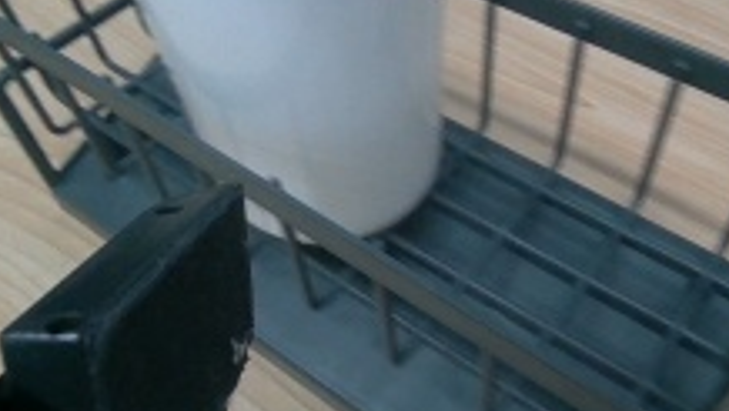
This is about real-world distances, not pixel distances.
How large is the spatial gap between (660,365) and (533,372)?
80 mm

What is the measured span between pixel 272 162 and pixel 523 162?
9.3 cm

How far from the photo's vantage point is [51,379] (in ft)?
0.217

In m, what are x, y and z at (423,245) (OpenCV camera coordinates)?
(0.019, 0.012, 0.224)

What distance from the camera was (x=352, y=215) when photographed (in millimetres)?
191

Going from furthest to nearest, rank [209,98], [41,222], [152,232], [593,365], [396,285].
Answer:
[41,222]
[593,365]
[209,98]
[396,285]
[152,232]

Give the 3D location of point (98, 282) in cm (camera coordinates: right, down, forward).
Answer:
(-2.5, 0.7, 7.3)

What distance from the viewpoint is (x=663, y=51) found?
17.1cm

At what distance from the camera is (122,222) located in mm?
260

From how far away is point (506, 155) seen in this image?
0.233m

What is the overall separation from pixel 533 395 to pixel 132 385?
0.499ft

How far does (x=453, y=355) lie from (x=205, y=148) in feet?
0.314

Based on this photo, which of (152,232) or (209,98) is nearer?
(152,232)

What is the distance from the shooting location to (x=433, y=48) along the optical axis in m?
0.168

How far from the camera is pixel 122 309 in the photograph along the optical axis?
0.069m

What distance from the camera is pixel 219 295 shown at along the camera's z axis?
88 mm

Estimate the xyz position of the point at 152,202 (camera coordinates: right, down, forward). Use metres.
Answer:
(-0.072, -0.001, 0.262)

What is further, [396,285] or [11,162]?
[11,162]

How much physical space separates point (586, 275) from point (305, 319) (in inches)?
3.40

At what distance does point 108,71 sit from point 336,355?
18.4cm

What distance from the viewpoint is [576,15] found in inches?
7.17

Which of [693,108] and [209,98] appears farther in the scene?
[693,108]

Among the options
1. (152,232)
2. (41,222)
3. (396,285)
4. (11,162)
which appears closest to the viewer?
(152,232)
